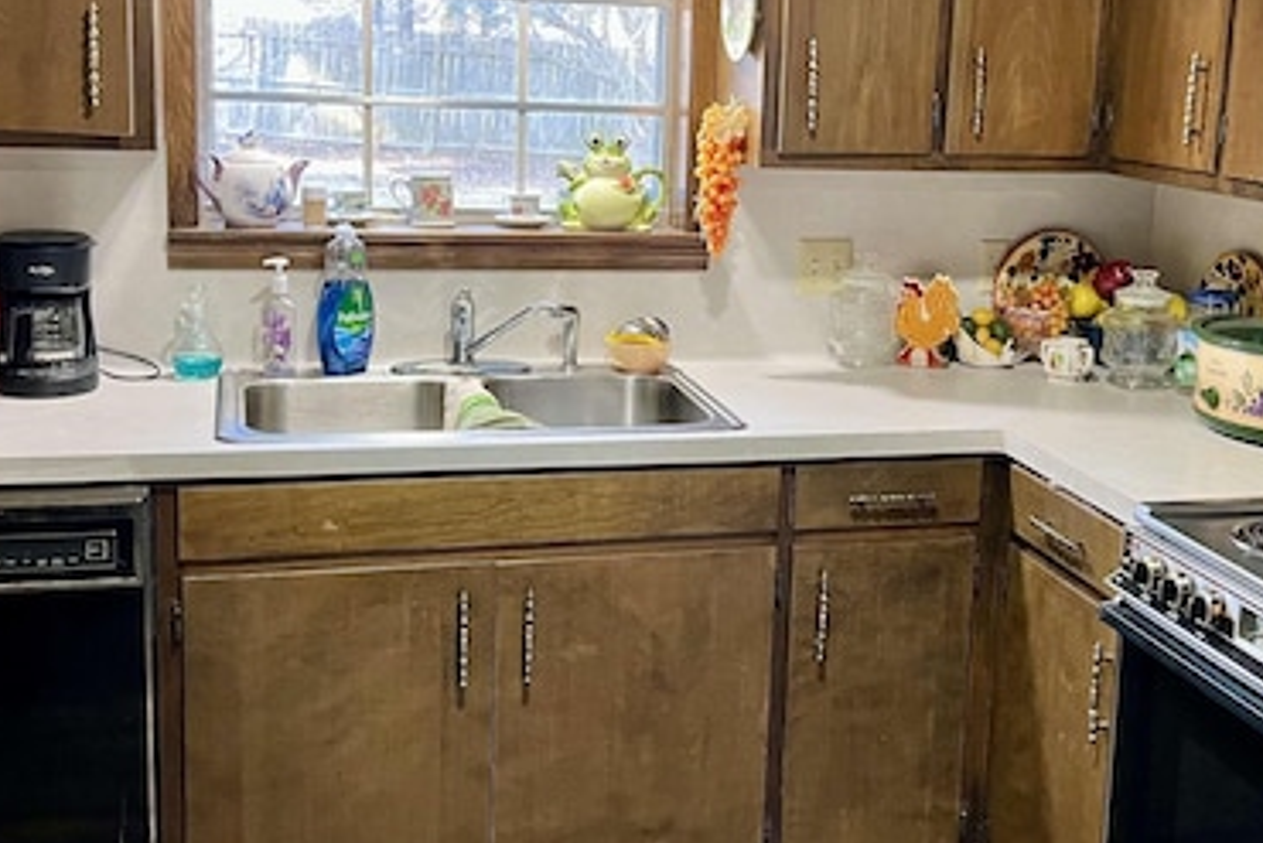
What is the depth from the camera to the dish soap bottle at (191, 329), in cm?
301.2
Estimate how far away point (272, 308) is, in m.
3.053
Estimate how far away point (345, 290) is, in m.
3.049
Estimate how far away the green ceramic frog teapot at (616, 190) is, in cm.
327.7
